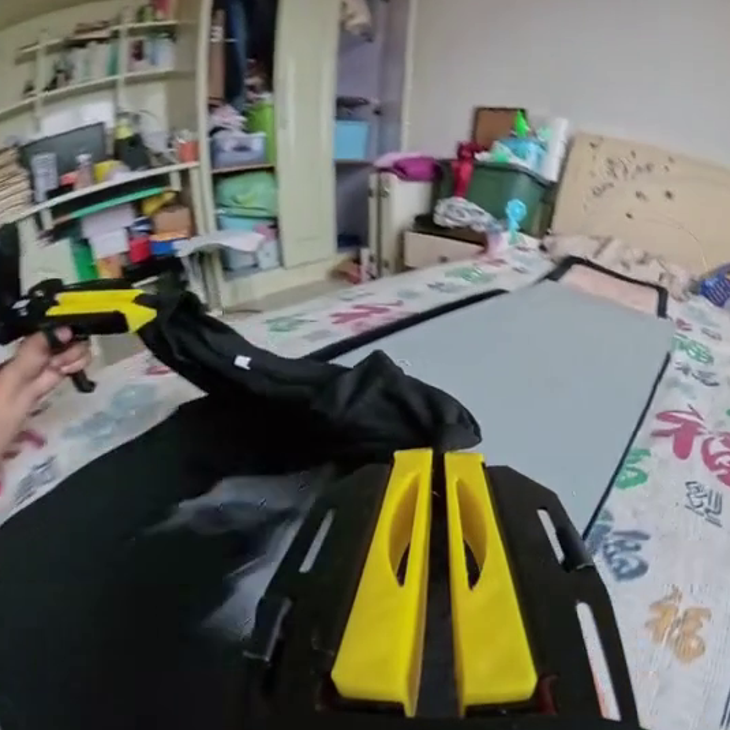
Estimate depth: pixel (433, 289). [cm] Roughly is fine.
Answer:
Roughly 125cm.
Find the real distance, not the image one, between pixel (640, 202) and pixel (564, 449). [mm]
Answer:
Roughly 2088mm.
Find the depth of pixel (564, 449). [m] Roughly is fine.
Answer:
Roughly 0.49m.
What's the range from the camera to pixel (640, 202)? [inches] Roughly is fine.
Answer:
Roughly 70in.
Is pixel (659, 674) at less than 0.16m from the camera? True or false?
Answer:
False.
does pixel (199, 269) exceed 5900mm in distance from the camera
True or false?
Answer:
False.
